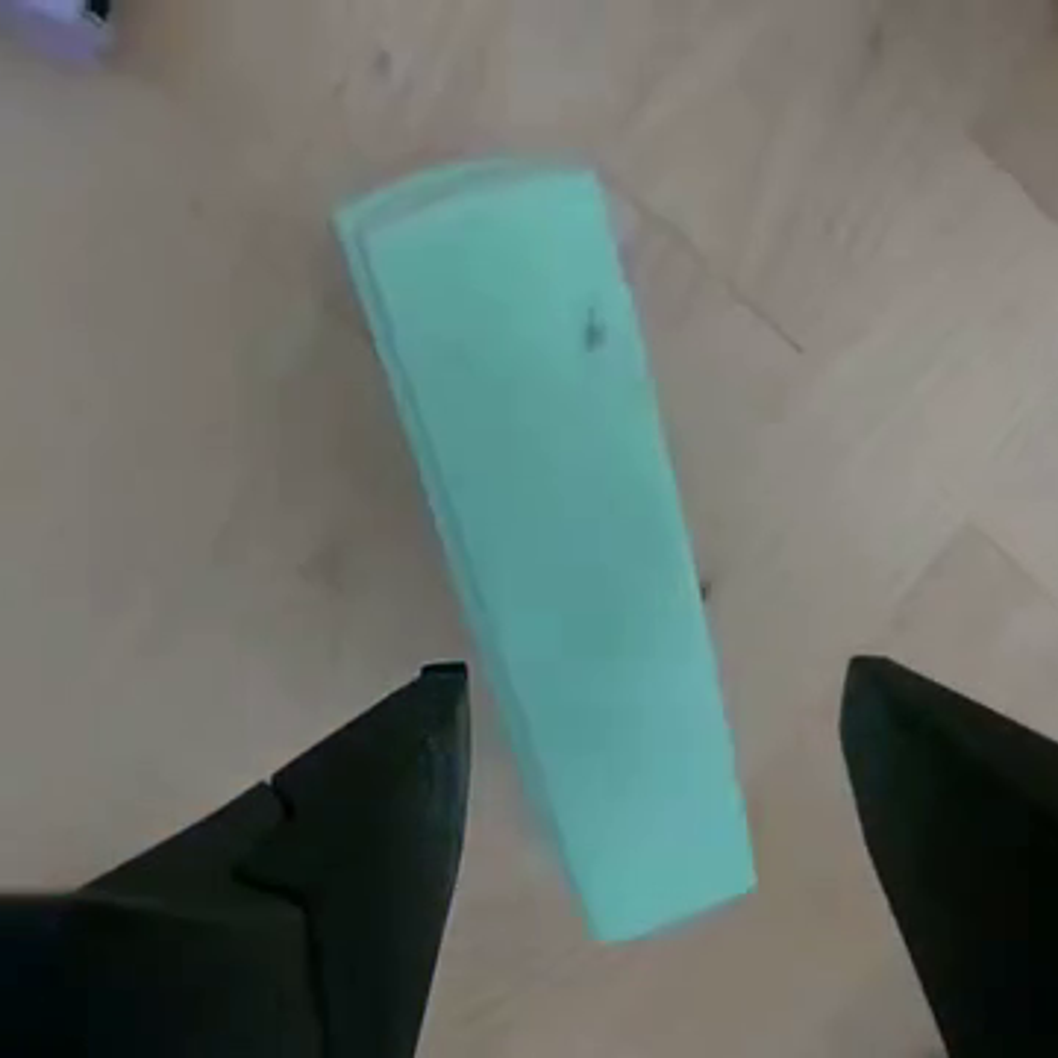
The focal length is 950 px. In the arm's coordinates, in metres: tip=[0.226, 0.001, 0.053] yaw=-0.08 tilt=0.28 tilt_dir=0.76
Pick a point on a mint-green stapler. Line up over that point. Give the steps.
Mint-green stapler: pixel (545, 530)
Spot straight below the gripper: (614, 652)
Error right in the image ≈ -0.009 m
Error up in the image ≈ 0.017 m
Image right, in the arm's axes = (cos(yaw), sin(yaw)) = (cos(-0.08), sin(-0.08)) = (0.997, -0.080)
Image up, in the arm's axes = (-sin(yaw), cos(yaw)) = (0.080, 0.997)
Move = error right × image right + error up × image up = -0.009 × (0.997, -0.080) + 0.017 × (0.080, 0.997) = (-0.008, 0.018) m
Target = tip + move = (0.226, 0.001) + (-0.008, 0.018) = (0.218, 0.019) m
Distance to move = √((-0.008)² + 0.018²) = 0.01970 m
Already lined up (within 0.02 m)? 0.01970 < 0.02, so yes
